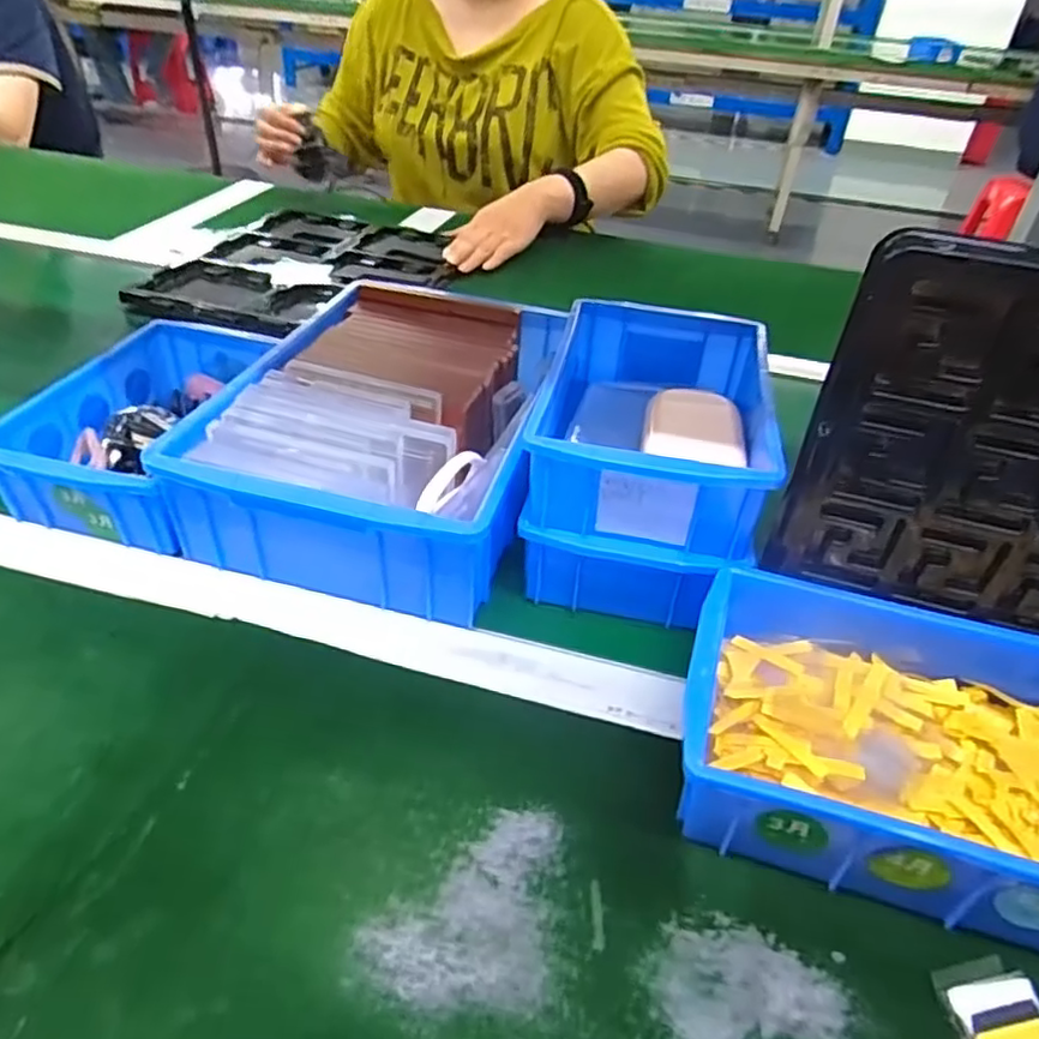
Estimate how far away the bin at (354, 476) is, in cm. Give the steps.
Opposite edges: (147, 452), (512, 535)
Physical span ≈ 26.2 cm
Apparent span = √((512 - 147)² + (535 - 452)²) = 374 px
Focal length ≈ 750 px
Depth = focal length · physical span / apparent span = 750 · 26.2 / 374 = 52.5 cm
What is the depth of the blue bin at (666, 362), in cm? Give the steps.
Opposite edges: (523, 436), (781, 436)
Physical span ≈ 16.1 cm
Apparent span = 781 - 523 = 258 px
Depth = focal length · physical span / apparent span = 750 · 16.1 / 258 = 46.8 cm
